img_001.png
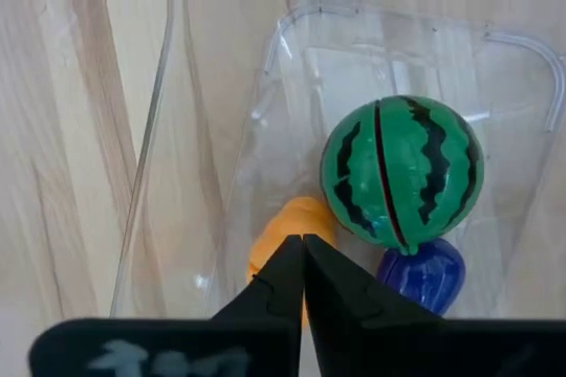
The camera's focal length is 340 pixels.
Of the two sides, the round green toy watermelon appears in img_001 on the right.
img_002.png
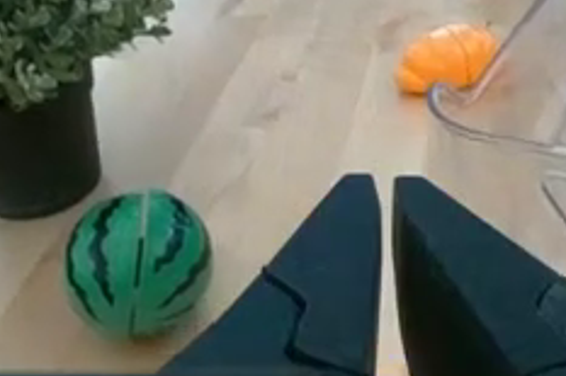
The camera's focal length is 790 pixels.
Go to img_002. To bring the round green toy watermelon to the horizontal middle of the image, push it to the right.
